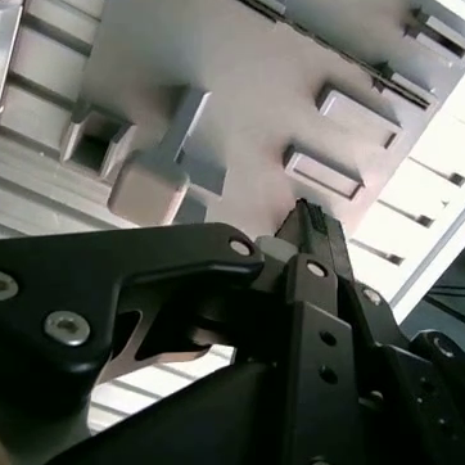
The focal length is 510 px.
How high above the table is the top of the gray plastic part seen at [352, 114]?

It reaches 1.9 cm.

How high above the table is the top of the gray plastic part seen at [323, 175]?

It reaches 1.9 cm.

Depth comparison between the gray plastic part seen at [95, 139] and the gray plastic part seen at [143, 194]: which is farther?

The gray plastic part seen at [95, 139] sits farther back.

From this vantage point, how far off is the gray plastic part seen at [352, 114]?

Maybe 33.4 cm.

